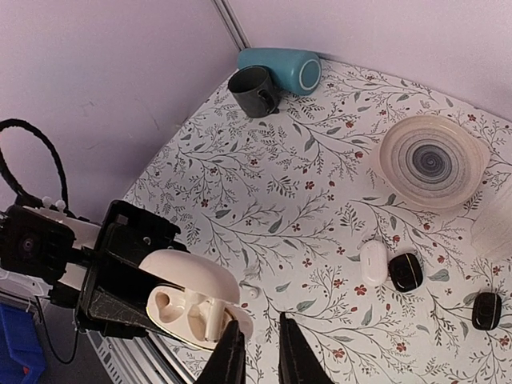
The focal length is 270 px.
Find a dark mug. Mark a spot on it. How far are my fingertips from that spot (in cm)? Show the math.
Where the fingertips would meet: pixel (260, 330), depth ≈ 9.3 cm
Dark mug: pixel (253, 96), depth ≈ 52.5 cm
Ahead = object depth − fingertip depth = 52.5 − 9.3 = 43.2 cm
Right of the fingertips ≈ -0.9 cm
Down from the fingertips ≈ -24.0 cm
Straight-line distance = √(ahead² + right² + down²) = √(43.2² + (-0.9)² + (-24.0)²) = 49.4 cm
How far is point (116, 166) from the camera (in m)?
0.664
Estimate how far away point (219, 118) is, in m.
0.643
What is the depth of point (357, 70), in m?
0.560
